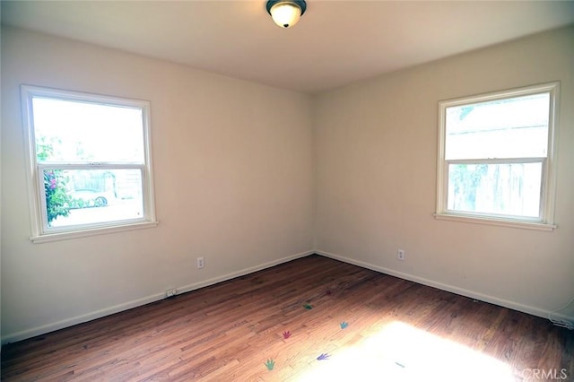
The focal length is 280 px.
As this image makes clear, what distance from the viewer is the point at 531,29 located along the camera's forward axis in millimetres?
2404

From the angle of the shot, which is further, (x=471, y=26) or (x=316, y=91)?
(x=316, y=91)

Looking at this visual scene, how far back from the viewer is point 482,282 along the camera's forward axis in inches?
116

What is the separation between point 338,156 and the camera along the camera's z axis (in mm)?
4211

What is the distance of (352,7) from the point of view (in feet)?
6.72

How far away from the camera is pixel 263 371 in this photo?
197 centimetres

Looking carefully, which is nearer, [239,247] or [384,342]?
[384,342]

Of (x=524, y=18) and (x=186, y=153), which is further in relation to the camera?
(x=186, y=153)

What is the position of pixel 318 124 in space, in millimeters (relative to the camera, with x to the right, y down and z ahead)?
(503, -1057, 4453)

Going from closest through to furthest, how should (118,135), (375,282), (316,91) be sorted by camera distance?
(118,135), (375,282), (316,91)

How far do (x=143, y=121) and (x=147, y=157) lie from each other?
369mm

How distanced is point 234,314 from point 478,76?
340cm

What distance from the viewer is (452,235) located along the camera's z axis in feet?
10.3

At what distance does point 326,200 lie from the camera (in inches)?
176

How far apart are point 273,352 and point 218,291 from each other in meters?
1.31

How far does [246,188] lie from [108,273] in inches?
70.5

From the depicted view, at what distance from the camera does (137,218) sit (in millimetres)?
2949

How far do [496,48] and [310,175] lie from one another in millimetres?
2712

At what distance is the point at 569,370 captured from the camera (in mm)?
1927

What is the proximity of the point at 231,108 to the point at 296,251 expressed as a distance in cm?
237

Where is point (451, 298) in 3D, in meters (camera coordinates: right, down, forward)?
(1.76, 1.15, 3.02)

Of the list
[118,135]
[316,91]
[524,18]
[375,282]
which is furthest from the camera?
[316,91]

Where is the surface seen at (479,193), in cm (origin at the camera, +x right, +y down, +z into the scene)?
(202, 2, 296)
